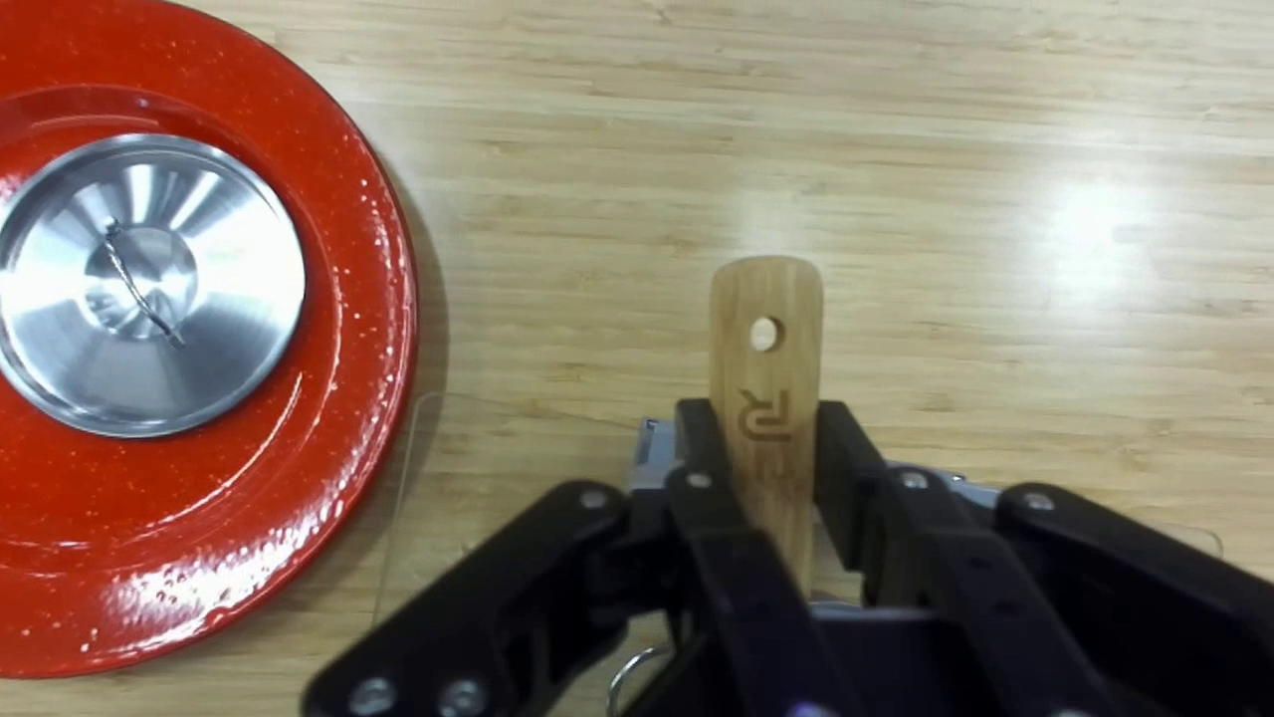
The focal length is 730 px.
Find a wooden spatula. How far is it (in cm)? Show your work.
Location: (767, 287)
Endpoints: (718, 421), (814, 425)
Span in the image = √((814 - 718)² + (425 - 421)²) = 96 px
True span ≈ 2.1 cm
Depth = focal length · true span / span in the image = 730 · 2.1 / 96 = 16.0 cm
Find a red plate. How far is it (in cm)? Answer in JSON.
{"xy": [161, 529], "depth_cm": 27.3}
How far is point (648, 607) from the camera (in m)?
0.124
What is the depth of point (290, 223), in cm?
28.9
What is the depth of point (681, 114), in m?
0.318
